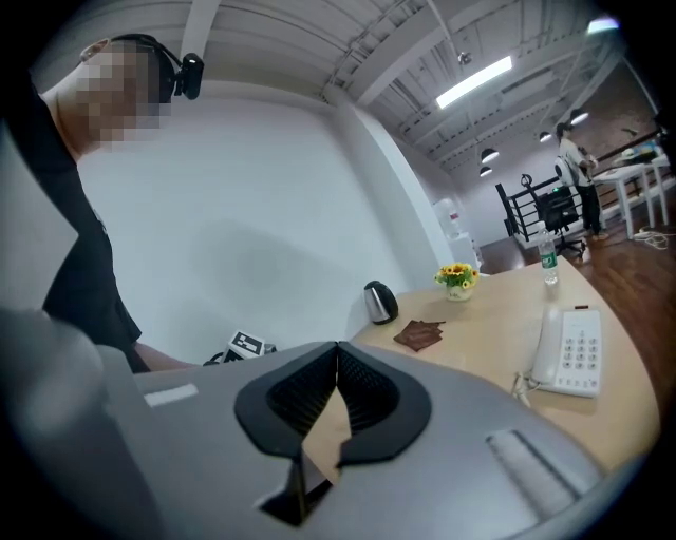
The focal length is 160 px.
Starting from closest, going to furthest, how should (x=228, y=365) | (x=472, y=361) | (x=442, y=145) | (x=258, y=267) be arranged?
(x=228, y=365) < (x=472, y=361) < (x=258, y=267) < (x=442, y=145)

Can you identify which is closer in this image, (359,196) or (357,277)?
(357,277)

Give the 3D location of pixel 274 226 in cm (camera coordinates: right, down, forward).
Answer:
(-30.9, -19.1, 71.5)

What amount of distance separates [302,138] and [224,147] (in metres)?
0.586

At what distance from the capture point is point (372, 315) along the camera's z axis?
84.1 cm

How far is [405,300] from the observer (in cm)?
95.7

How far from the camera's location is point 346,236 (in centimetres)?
97.7

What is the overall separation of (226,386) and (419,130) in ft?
12.735

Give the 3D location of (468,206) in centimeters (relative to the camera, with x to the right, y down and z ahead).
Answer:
(403.5, -188.6, 402.9)

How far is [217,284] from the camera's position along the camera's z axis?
1.698 ft

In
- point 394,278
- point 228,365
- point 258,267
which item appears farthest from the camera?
point 394,278

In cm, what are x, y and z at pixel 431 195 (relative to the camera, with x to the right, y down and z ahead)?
(178.2, -137.1, 270.0)

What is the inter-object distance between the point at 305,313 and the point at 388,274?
0.675 metres

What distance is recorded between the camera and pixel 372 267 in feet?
3.419

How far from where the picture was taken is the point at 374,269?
1049mm

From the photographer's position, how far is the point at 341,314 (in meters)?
0.808

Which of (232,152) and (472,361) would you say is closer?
(472,361)

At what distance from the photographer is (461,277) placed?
58.4cm

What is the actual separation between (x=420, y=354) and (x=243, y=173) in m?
1.100

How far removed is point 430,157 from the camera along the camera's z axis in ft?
12.161

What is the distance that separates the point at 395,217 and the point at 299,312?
1034 millimetres

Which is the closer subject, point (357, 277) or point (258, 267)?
point (258, 267)

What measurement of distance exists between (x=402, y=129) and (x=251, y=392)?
377.5 centimetres
